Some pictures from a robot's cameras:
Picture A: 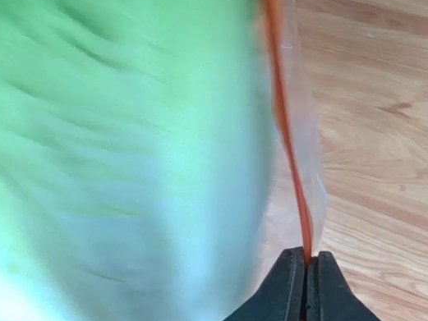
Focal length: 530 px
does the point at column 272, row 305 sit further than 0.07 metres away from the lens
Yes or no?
Yes

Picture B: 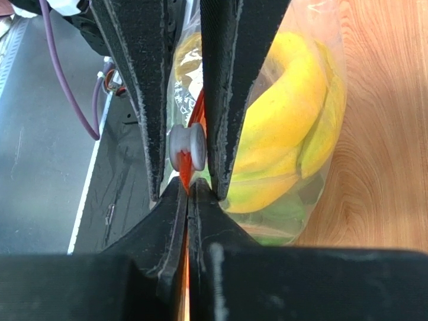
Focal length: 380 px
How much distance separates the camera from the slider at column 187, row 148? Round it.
It's about 0.12 metres away.

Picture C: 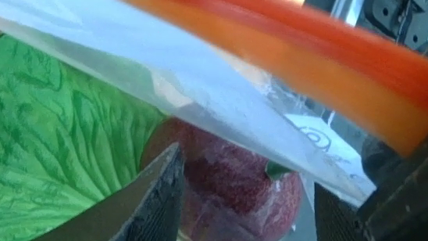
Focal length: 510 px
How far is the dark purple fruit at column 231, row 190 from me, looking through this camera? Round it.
Depth: 0.14 metres.

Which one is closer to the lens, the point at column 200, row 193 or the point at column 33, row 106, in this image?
I'd say the point at column 200, row 193.

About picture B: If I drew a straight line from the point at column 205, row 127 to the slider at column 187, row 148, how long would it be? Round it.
Looks like 0.01 metres.

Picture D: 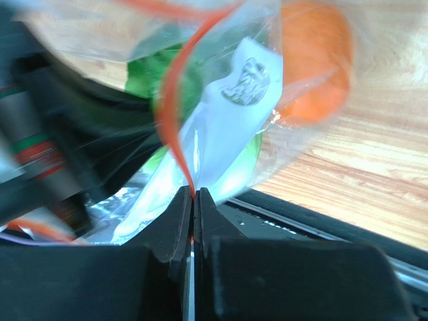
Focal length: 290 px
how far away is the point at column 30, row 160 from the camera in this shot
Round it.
I'd say 0.11 metres.

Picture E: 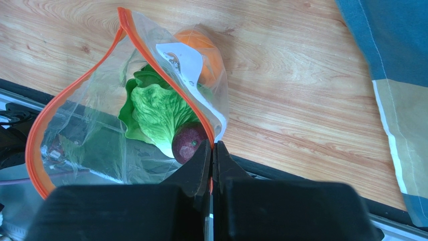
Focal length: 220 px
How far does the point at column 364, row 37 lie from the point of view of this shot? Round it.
0.25 metres from the camera.

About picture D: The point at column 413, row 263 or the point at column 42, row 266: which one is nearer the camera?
The point at column 42, row 266, by the look of it.

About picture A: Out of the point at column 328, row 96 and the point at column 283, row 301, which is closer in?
The point at column 283, row 301.

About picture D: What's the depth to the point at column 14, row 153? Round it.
0.11 metres or so.

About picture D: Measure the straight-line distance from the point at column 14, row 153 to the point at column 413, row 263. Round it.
roughly 0.39 metres

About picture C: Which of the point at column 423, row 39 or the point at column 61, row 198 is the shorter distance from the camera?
Looks like the point at column 61, row 198.

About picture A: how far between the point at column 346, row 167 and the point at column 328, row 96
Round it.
I'd say 0.06 metres.

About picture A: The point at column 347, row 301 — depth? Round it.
0.10 metres from the camera.

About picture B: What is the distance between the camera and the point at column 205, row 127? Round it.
Maybe 0.13 metres.

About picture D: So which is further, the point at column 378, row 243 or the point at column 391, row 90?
The farther one is the point at column 378, row 243.

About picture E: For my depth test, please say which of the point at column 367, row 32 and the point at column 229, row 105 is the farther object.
It would be the point at column 229, row 105.

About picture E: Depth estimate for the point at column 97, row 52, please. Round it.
It's roughly 0.39 metres from the lens.

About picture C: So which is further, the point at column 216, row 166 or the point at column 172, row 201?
The point at column 216, row 166.

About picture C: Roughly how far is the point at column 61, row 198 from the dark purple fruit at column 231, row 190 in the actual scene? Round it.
That's roughly 0.10 metres.

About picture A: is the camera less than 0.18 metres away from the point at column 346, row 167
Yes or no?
No

